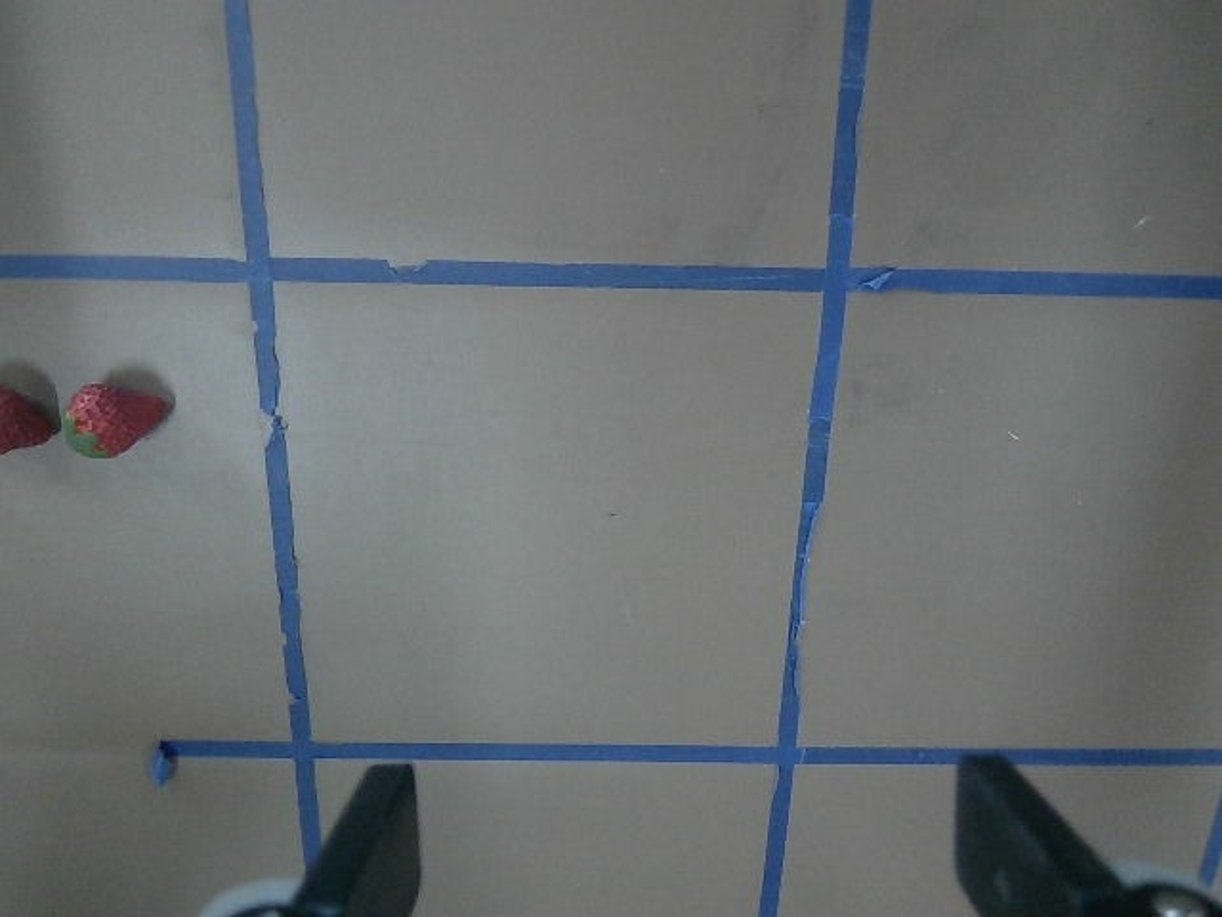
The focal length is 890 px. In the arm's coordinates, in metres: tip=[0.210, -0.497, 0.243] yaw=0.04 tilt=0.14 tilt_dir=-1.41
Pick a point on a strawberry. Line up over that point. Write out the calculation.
Strawberry: at (107, 419)
Going straight down, the gripper lands at: (635, 457)
Error right in the image ≈ -0.217 m
Error up in the image ≈ 0.030 m
Image right, in the arm's axes = (cos(yaw), sin(yaw)) = (cos(0.04), sin(0.04)) = (0.999, 0.040)
Image up, in the arm's axes = (-sin(yaw), cos(yaw)) = (-0.040, 0.999)
Move = error right * image right + error up * image up = -0.217 * (0.999, 0.040) + 0.030 * (-0.040, 0.999) = (-0.218, 0.021) m
Goal = tip + move = (0.210, -0.497) + (-0.218, 0.021) = (-0.008, -0.476) m
Length of the move = sqrt((-0.218)^2 + 0.021^2) = 0.219 m
Lined up before moving (within 0.02 m)? 0.219 >= 0.02, so no
